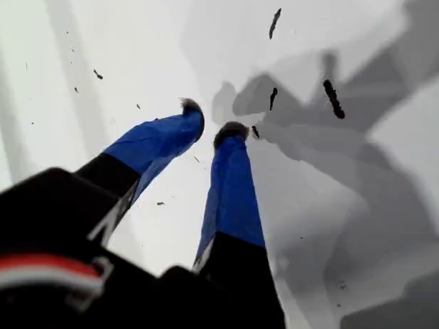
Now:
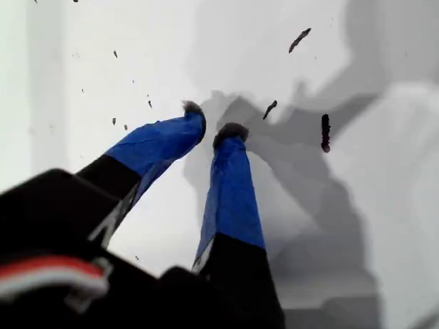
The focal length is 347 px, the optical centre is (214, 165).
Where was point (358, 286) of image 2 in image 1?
[435, 257]
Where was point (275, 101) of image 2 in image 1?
[274, 88]
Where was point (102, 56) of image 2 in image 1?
[131, 110]
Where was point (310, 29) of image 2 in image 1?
[280, 9]
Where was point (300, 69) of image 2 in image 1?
[286, 49]
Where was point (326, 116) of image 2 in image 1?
[327, 81]
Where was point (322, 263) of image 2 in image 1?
[385, 242]
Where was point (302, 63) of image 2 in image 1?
[287, 43]
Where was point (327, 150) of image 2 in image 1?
[343, 116]
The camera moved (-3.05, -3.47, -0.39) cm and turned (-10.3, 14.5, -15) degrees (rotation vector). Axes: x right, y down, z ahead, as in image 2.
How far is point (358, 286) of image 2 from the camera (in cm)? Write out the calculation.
Same point in image 1: (435, 257)
Lens distortion: small
Corrected for the turn = (435, 257) rotated by (10.3, -14.5, 15) degrees = (303, 222)
Disparity in y = 222 − 286 = -64 px
Pixels from centre = 222 − 165 = 57 px
Depth = (focal length × move down − pixels from centre × move ahead) ÷ disparity = (347 × (-3.47) − 57 × (-0.39)) ÷ (-64) = (-1204.09 − (-22.23)) ÷ (-64) = -1181.86 ÷ (-64) = 18.5 cm
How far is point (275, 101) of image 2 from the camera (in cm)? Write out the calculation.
Same point in image 1: (274, 88)
Lens distortion: small
Corrected for the turn = (274, 88) rotated by (10.3, -14.5, 15) degrees = (214, 29)
Disparity in y = 29 − 101 = -72 px
Pixels from centre = 29 − 165 = -136 px
Depth = (focal length × move down − pixels from centre × move ahead) ÷ disparity = (347 × (-3.47) − (-136) × (-0.39)) ÷ (-72) = (-1204.09 − 53.04) ÷ (-72) = -1257.13 ÷ (-72) = 17.5 cm
